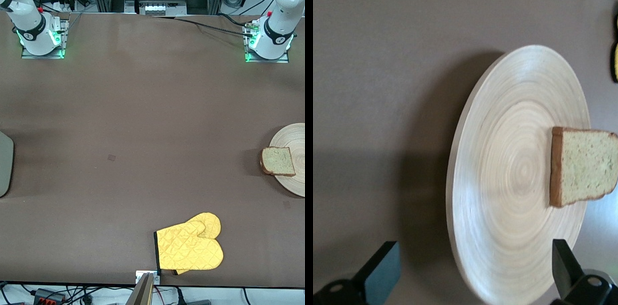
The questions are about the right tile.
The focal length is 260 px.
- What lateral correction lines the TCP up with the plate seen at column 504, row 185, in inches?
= right 0.9
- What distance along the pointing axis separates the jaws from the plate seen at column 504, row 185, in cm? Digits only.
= 13.4
